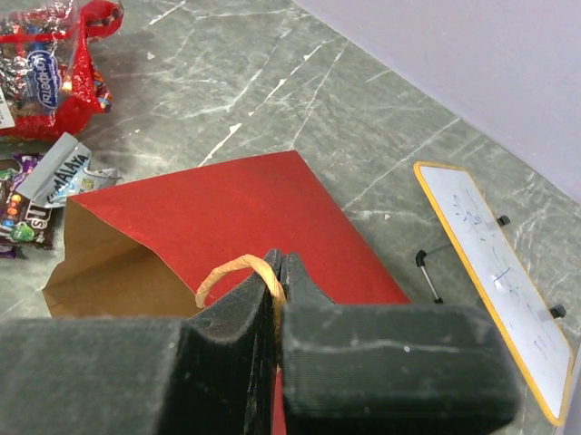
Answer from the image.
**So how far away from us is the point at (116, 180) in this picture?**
Around 46.8 centimetres

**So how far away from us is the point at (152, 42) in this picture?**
Around 55.7 centimetres

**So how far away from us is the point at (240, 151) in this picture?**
Around 52.1 centimetres

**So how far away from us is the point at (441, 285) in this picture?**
Around 51.2 centimetres

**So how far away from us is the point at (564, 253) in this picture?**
Around 57.5 centimetres

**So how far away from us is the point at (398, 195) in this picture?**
Around 54.9 centimetres

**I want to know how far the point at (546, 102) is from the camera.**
Around 53.5 centimetres

